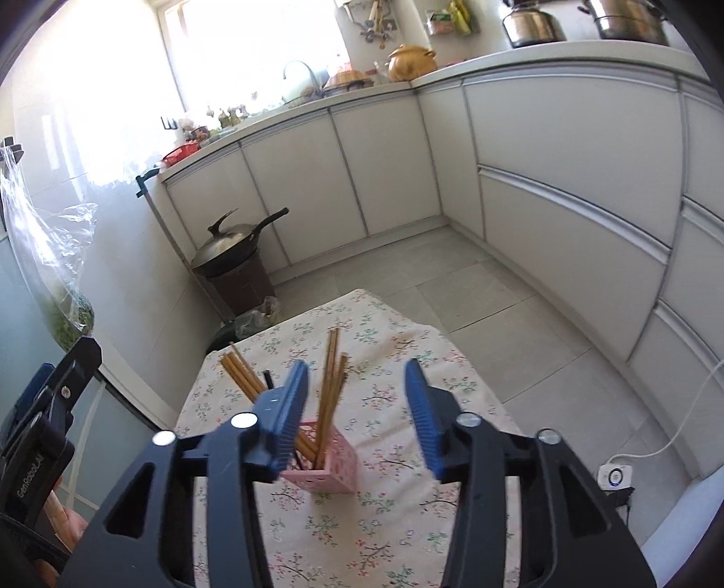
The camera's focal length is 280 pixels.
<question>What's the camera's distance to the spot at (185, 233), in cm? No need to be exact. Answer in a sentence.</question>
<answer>The distance from the camera to the spot at (185, 233) is 111 centimeters.</answer>
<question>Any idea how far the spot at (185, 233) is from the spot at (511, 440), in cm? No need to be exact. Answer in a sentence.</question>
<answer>As the crow flies, the spot at (185, 233) to the spot at (511, 440) is 139 centimeters.</answer>
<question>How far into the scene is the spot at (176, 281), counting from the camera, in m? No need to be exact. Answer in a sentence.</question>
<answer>From where the picture was taken, the spot at (176, 281) is about 0.94 meters away.</answer>
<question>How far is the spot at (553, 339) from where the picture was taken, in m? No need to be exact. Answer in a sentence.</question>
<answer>The camera sees the spot at (553, 339) at a depth of 0.68 meters.</answer>
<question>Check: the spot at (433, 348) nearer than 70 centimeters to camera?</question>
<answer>yes</answer>
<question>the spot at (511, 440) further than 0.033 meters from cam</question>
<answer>yes</answer>
